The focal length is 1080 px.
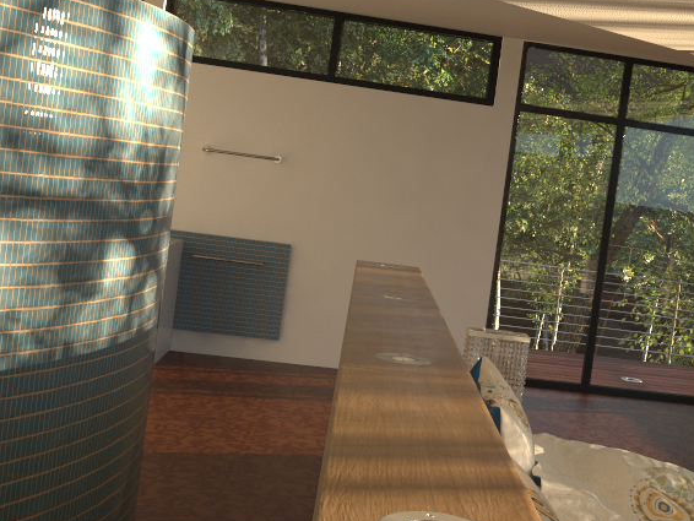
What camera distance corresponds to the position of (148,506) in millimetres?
4444

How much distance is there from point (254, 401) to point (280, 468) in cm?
136

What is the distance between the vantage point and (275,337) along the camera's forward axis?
25.4ft

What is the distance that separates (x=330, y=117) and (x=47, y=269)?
5359mm

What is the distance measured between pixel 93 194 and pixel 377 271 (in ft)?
8.19

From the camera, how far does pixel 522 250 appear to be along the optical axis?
7772 millimetres

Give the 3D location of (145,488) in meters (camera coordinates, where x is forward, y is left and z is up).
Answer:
(4.67, 0.81, -0.93)

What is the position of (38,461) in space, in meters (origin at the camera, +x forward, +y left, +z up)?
(2.46, 0.64, -0.43)

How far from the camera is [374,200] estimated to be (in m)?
7.66

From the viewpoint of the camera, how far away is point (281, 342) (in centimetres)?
776

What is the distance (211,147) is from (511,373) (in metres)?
3.98

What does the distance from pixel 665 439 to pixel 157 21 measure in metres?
4.90

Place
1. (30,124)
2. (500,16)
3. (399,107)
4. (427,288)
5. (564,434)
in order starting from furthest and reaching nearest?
(399,107) → (564,434) → (500,16) → (427,288) → (30,124)

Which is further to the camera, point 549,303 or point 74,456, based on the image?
point 549,303

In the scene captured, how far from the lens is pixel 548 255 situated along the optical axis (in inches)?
306

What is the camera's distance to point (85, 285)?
251 cm

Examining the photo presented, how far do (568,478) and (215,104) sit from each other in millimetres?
5255

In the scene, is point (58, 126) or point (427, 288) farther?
point (427, 288)

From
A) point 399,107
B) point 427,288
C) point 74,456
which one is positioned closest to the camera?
point 74,456

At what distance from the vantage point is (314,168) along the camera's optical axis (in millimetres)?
7654

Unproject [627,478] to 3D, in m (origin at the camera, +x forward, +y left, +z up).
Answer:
(2.85, -0.75, -0.59)

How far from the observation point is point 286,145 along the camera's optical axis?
25.1 feet

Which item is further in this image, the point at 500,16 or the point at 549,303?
the point at 549,303
